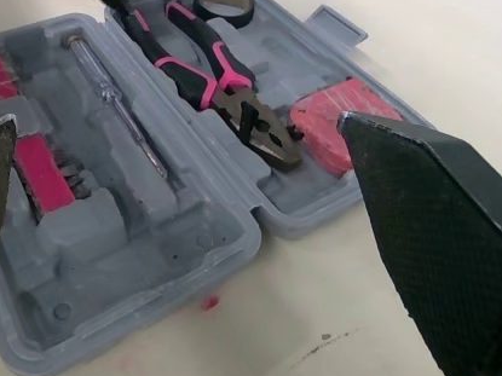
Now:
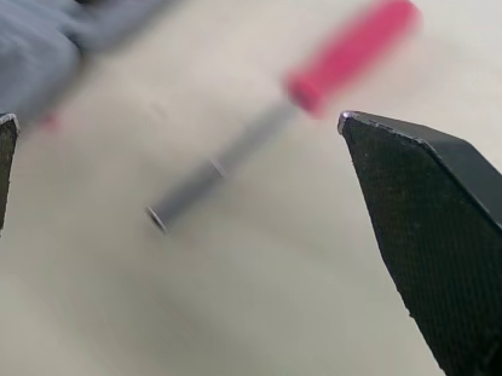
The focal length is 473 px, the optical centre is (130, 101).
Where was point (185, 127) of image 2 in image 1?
[348, 364]
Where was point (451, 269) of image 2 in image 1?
on the gripper
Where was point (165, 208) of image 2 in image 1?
out of view
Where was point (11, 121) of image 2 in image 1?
on the gripper
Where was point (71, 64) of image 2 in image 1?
[251, 251]
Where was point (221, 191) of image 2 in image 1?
out of view
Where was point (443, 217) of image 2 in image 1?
on the gripper
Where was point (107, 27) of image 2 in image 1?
[295, 215]
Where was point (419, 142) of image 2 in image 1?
on the gripper
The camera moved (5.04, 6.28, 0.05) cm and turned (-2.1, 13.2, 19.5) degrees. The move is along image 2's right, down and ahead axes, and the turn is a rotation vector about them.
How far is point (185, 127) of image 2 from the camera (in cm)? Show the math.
Same point in image 1: (348, 364)
Lens distortion: too large to triangulate
Depth by eye ≈ 21.9 cm
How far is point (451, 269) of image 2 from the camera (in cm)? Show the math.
Same point in image 1: it moves with the camera, so can't triangulate
Depth by eye ≈ 6.7 cm
